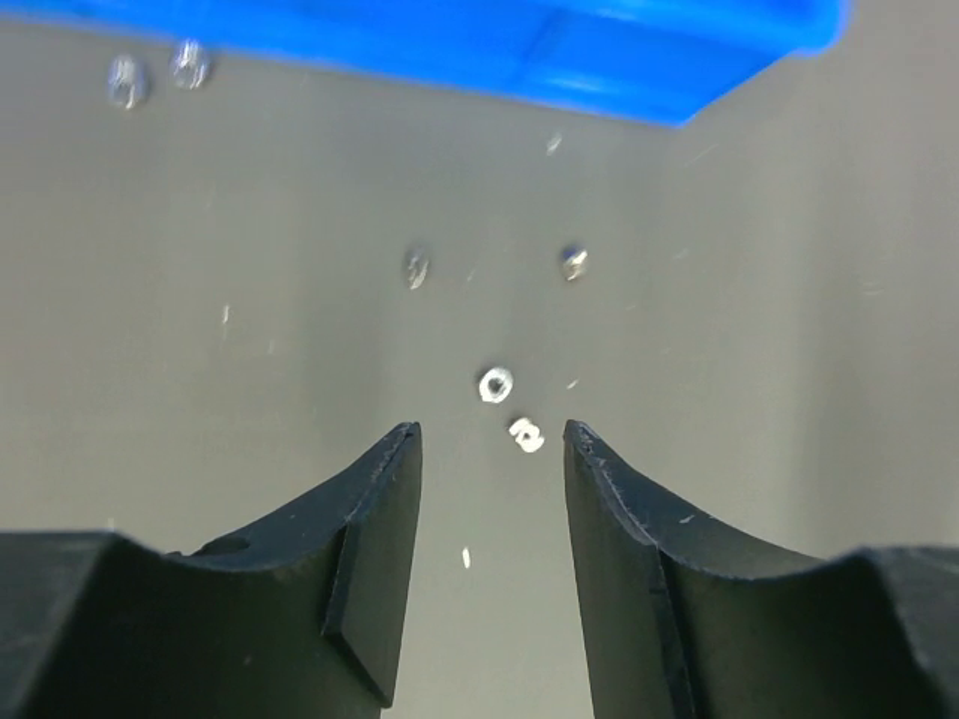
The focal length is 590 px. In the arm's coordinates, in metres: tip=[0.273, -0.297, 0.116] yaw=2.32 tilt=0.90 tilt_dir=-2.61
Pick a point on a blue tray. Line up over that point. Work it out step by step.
Blue tray: pixel (651, 60)
Where the gripper would land: (432, 405)
Offset right in the picture ≈ 0.071 m
Offset up in the picture ≈ 0.126 m
Picture right, in the arm's axes = (cos(yaw), sin(yaw)) = (cos(2.32), sin(2.32)) = (-0.681, 0.732)
Picture up, in the arm's axes = (-sin(yaw), cos(yaw)) = (-0.732, -0.681)
Move = offset right · picture right + offset up · picture up = 0.071 · (-0.681, 0.732) + 0.126 · (-0.732, -0.681) = (-0.141, -0.034) m
Goal = tip + move = (0.273, -0.297) + (-0.141, -0.034) = (0.132, -0.331) m
Length of the move = √((-0.141)² + (-0.034)²) = 0.145 m
Lined up already (within 0.02 m)? 0.145 ≥ 0.02, so no
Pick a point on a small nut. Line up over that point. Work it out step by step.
Small nut: pixel (498, 381)
Where the gripper would land: (432, 405)
Offset right in the picture ≈ 0.029 m
Offset up in the picture ≈ 0.010 m
Picture right, in the arm's axes = (cos(yaw), sin(yaw)) = (cos(2.32), sin(2.32)) = (-0.681, 0.732)
Picture up, in the arm's axes = (-sin(yaw), cos(yaw)) = (-0.732, -0.681)
Move = offset right · picture right + offset up · picture up = 0.029 · (-0.681, 0.732) + 0.010 · (-0.732, -0.681) = (-0.027, 0.014) m
Goal = tip + move = (0.273, -0.297) + (-0.027, 0.014) = (0.246, -0.283) m
Length of the move = √((-0.027)² + 0.014²) = 0.030 m
Lined up already (within 0.02 m)? 0.030 ≥ 0.02, so no
